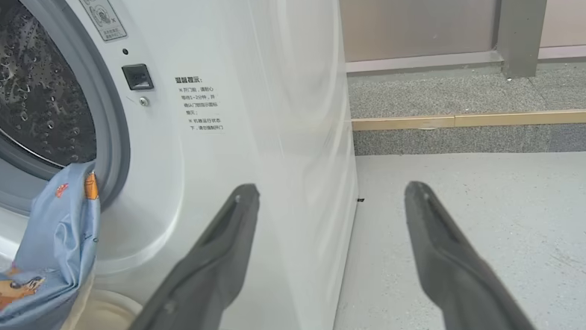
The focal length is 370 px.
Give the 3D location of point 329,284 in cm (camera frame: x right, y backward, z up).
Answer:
(5.7, -58.5, -18.6)

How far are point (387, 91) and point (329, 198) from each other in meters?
0.657

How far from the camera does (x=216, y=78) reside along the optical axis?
288 mm

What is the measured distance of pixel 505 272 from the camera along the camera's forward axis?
646 mm

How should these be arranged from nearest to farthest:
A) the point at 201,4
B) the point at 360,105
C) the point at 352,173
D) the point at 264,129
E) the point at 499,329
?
the point at 499,329
the point at 201,4
the point at 264,129
the point at 352,173
the point at 360,105

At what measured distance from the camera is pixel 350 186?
76.1 centimetres

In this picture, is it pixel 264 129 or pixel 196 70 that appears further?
pixel 264 129

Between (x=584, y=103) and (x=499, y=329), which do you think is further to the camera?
(x=584, y=103)

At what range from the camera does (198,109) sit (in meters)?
0.308

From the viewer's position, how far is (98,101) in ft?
1.154

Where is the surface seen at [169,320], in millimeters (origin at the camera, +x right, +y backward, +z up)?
(-22, -70, -28)

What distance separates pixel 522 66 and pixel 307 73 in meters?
0.893

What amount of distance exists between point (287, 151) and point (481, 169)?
710 mm

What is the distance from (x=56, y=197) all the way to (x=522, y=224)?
31.72 inches

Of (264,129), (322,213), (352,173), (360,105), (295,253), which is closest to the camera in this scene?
(264,129)

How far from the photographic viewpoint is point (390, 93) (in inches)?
43.64

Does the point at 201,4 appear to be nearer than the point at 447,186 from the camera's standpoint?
Yes

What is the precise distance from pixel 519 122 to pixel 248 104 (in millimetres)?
852

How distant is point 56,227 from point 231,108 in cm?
27.5

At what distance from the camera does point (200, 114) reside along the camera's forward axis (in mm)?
311

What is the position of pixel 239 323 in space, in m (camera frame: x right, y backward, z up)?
(-0.066, -0.476, -0.196)

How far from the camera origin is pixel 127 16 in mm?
295

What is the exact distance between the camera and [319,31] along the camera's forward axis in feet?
1.653
